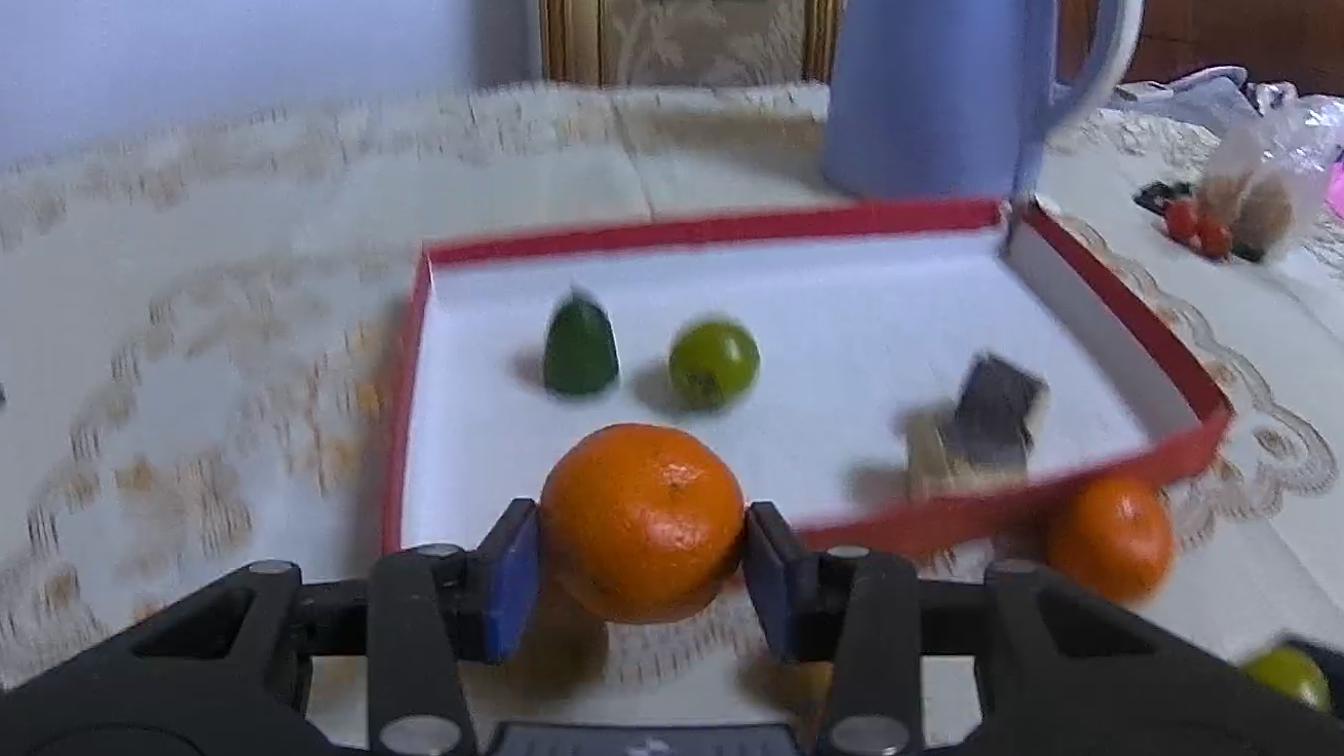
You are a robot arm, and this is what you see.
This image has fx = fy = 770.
Input: With focus locked on the dark green fruit near (579, 350), does the orange near (643, 507) sit behind the focus or in front of the focus?
Output: In front of the focus.
Input: Scanning the photo from top to bottom, which of the orange near (643, 507) or the dark green fruit near (579, 350) would you reach first?
Output: The dark green fruit.
